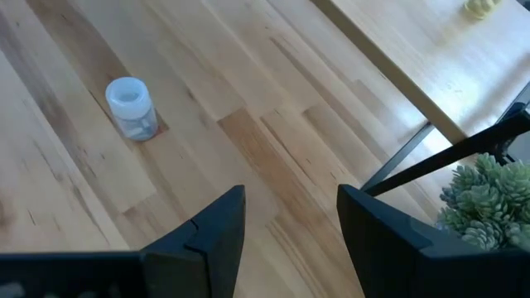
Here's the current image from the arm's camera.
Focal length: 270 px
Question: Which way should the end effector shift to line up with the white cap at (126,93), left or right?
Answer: The white cap at (126,93)? left.

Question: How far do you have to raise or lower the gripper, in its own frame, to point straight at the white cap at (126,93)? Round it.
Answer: Go 0.02 m up.

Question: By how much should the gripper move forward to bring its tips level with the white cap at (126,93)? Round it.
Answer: 0.13 m ahead.

